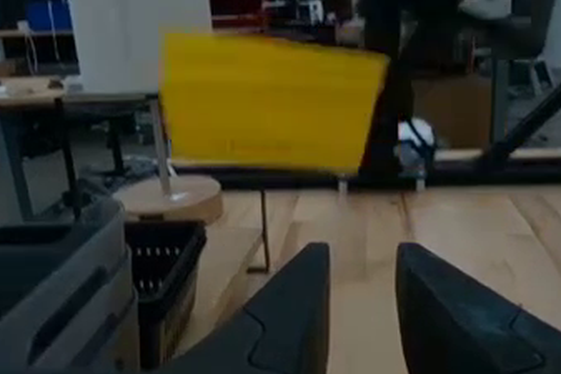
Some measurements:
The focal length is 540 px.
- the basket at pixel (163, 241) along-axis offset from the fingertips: 0.255 meters
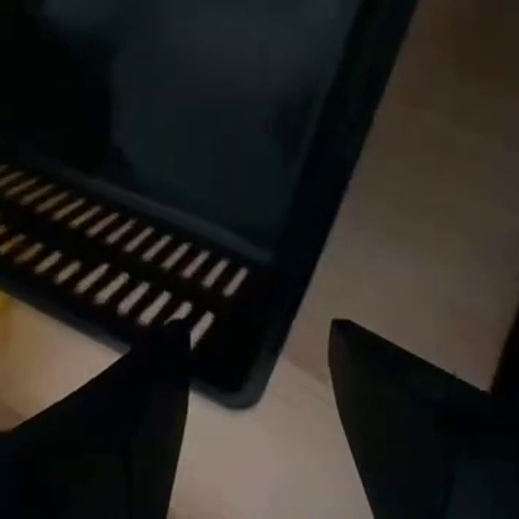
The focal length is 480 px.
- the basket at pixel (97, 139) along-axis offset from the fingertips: 0.070 meters
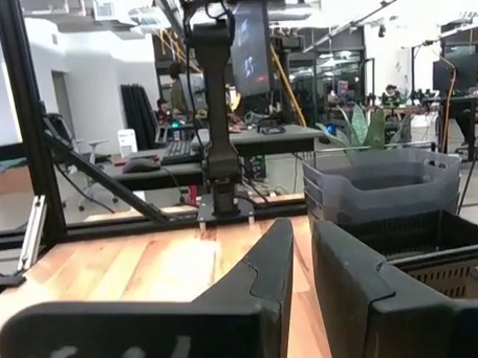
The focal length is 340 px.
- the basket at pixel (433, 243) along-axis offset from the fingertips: 0.286 meters
